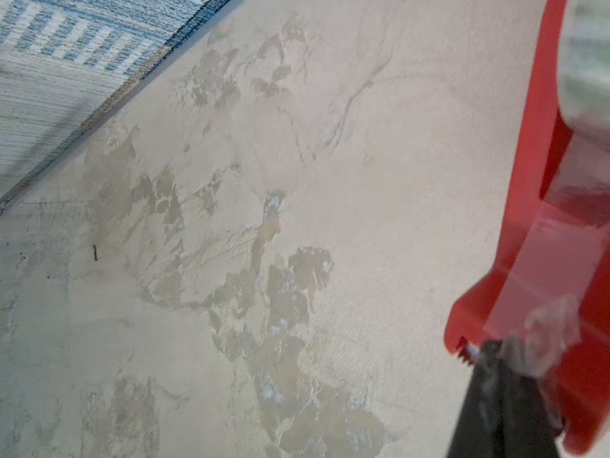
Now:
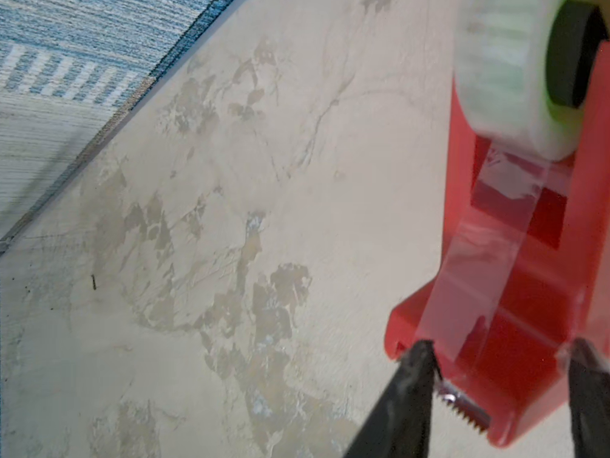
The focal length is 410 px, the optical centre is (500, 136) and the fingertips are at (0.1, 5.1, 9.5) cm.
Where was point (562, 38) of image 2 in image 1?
out of view
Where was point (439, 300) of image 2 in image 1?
[508, 296]
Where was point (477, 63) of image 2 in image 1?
[585, 47]
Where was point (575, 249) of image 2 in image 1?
out of view
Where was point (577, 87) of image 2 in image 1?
out of view
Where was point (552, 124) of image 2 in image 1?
out of view
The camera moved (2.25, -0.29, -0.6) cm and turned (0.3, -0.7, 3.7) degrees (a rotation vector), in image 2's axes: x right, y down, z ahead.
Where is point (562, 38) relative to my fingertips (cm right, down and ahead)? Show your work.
Match in image 1: out of view, so can't triangulate
Depth ≈ 8.8 cm
Right of the camera = (x - centre x) × depth / focal length = (562 - 500) × 8.8 / 410 = 1.3 cm
Down from the camera = (y - centre y) × depth / focal length = (38 - 136) × 8.8 / 410 = -2.1 cm
From the fingertips = (right, down, depth) - fingertips = (1.3, -2.1, 8.8) - (0.1, 5.1, 9.5) = (1.2, -7.2, -0.7) cm
Between the fingers? no
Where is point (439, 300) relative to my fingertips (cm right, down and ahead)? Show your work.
Match in image 1: (508, 296)
Lens distortion: small
With the camera's turn undone = (508, 296) rotated by (-0.3, 0.7, -3.7) degrees = (523, 298)
Shift in x = 523 - 439 = 84 px
Pixels from centre = 523 - 500 = 23 px
Depth = (focal length × move right - pixels from centre × move ahead) / shift = (410 × 2.25 - 23 × (-0.6)) / 84 = (922.5 - (-13.8)) / 84 = 936.3 / 84 = 11.1 cm
Right of the camera ≈ -1.7 cm
Down from the camera ≈ 4.2 cm
From the fingertips = (right, down, depth) - fingertips = (-1.7, 4.2, 11.1) - (0.1, 5.1, 9.5) = (-1.8, -0.9, 1.6) cm
Between the fingers? no
